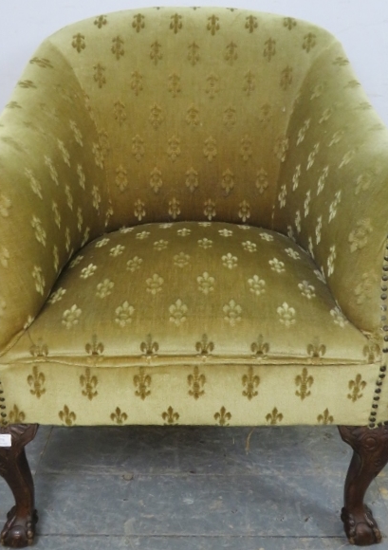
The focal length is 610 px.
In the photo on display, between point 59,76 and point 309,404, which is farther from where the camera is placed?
point 59,76

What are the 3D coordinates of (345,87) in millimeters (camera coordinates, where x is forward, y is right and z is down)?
(1192, 297, -366)

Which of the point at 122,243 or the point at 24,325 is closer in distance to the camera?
the point at 24,325

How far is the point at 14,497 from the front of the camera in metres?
1.15

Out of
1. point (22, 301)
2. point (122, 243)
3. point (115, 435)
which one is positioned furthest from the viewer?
point (115, 435)

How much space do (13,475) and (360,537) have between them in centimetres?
64

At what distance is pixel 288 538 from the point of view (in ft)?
3.84

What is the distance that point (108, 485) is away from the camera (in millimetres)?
1287

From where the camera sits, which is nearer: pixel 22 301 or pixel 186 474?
pixel 22 301

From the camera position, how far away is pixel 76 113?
1.26 metres

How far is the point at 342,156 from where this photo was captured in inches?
41.7

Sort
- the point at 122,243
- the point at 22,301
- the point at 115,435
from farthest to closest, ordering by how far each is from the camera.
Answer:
1. the point at 115,435
2. the point at 122,243
3. the point at 22,301

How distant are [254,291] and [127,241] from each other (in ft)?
1.00

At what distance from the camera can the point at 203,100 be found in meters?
1.33

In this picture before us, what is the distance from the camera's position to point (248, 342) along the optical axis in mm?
989

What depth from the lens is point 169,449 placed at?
1394mm

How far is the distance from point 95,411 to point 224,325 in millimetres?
265

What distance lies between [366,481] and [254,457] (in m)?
0.30

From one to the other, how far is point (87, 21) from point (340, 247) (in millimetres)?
746

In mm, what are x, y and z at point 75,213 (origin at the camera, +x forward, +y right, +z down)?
(1191, -232, -120)

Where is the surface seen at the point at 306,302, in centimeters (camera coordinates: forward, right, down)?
(104, 19, 4)

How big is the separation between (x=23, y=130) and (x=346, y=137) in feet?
1.88

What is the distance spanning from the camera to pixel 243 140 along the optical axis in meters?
1.33
